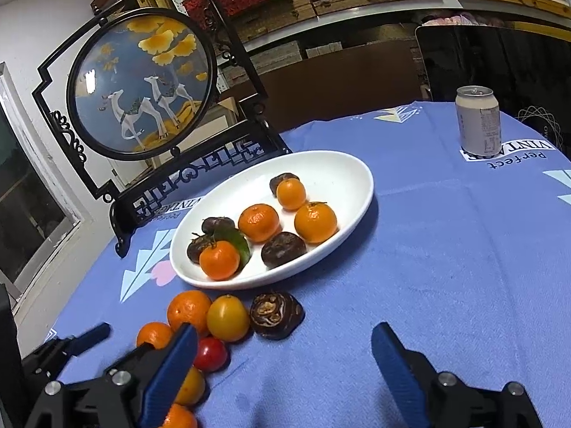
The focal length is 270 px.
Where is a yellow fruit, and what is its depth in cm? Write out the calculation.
Location: (228, 317)
Edge pixels: (228, 295), (228, 343)
Apparent size = 343 - 295 = 48 px
Real size ≈ 3.9 cm
Distance = focal length * real size / apparent size = 270 * 3.9 / 48 = 21.9 cm
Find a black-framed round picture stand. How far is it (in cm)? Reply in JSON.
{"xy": [141, 80], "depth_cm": 35.1}
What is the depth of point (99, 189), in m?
0.44
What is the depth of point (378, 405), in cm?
13.8
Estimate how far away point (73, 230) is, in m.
1.08
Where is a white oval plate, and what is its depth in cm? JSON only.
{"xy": [352, 174], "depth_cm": 30.3}
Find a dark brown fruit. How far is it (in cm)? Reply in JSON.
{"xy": [277, 314], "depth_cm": 20.0}
